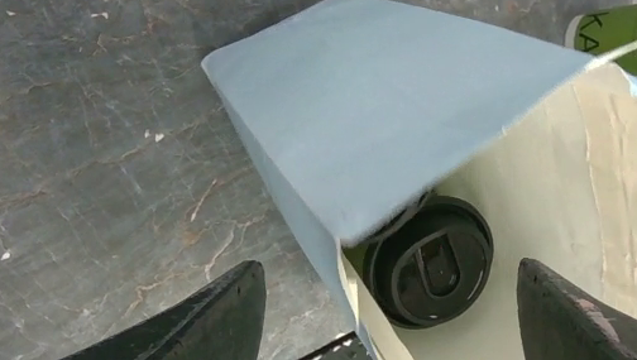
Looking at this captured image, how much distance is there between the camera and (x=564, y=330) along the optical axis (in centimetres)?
10.0

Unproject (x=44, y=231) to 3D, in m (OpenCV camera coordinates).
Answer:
(-0.162, 0.032, 0.350)

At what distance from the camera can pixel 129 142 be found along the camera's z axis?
368 millimetres

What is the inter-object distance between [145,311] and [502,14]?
426mm

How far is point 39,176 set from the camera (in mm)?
344

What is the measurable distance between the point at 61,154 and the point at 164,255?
3.64 inches

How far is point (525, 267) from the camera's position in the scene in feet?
0.44

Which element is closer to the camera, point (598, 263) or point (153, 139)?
point (598, 263)

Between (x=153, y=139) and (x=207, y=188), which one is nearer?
(x=153, y=139)

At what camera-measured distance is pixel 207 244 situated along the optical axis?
408 mm

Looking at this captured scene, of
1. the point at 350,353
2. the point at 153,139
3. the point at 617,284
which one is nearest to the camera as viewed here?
the point at 617,284

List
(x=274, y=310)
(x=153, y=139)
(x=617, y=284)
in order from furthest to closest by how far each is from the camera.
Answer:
1. (x=274, y=310)
2. (x=153, y=139)
3. (x=617, y=284)

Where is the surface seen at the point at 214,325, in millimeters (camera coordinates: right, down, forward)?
(-20, 29, 111)

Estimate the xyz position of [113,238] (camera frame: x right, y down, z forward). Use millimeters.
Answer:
(-130, 38, 372)

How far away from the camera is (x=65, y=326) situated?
1.195 ft

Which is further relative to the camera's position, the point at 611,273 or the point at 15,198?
the point at 15,198

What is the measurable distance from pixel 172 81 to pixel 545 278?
0.31 metres

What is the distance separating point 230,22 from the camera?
1.283ft

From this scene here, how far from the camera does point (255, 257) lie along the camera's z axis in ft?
1.41

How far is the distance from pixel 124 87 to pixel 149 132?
0.03 meters

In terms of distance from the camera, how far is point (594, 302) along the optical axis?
10.1 centimetres

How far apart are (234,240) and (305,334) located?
4.39 inches

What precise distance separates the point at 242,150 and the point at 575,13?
44.3 cm
